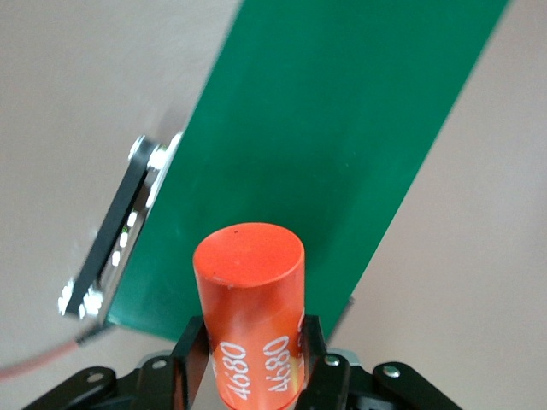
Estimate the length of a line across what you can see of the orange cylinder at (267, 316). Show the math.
Physical size: about 4.3 cm
Edge pixels: (203, 316), (302, 316)
Apparent size = 302 - 203 = 99 px
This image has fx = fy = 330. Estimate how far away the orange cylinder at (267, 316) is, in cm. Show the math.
Depth = focal length * physical size / apparent size = 330 * 4.3 / 99 = 14.3 cm
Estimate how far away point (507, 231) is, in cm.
33.6
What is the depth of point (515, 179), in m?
0.32
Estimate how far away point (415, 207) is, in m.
0.31
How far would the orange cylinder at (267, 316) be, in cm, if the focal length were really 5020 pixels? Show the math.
Depth = focal length * physical size / apparent size = 5020 * 4.3 / 99 = 218.0 cm
